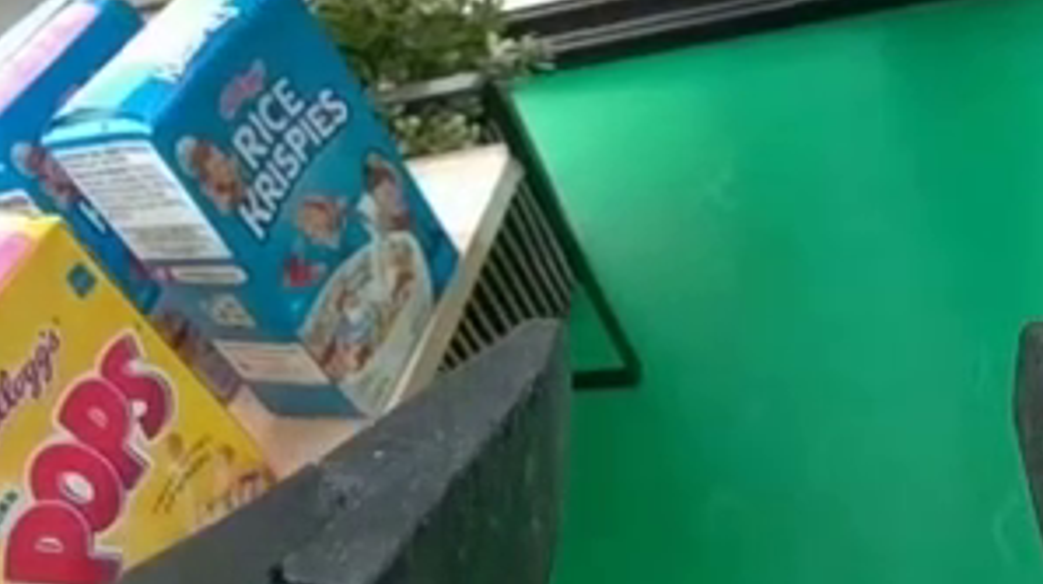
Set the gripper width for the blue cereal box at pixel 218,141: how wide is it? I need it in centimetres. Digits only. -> 8
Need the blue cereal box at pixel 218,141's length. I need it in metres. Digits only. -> 0.12
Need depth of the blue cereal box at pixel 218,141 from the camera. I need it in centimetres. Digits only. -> 30
